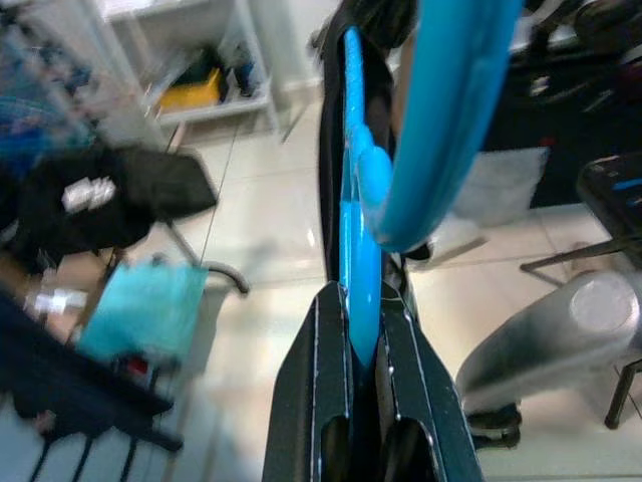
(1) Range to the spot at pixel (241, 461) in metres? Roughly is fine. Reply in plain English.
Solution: 0.97 metres from the camera.
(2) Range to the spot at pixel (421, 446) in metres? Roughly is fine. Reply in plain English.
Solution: 0.06 metres from the camera.
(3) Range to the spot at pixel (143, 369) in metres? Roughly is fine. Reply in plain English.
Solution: 1.08 metres from the camera.
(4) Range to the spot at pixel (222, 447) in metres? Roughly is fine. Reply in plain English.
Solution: 1.00 metres from the camera.
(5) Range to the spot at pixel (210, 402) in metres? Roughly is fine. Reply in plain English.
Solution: 1.09 metres from the camera.
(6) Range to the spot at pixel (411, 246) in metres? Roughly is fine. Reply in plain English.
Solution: 0.07 metres from the camera.
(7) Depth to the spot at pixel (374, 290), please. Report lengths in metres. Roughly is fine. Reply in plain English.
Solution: Its depth is about 0.08 metres.
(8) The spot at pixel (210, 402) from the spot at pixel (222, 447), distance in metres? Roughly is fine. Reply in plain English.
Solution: approx 0.13 metres
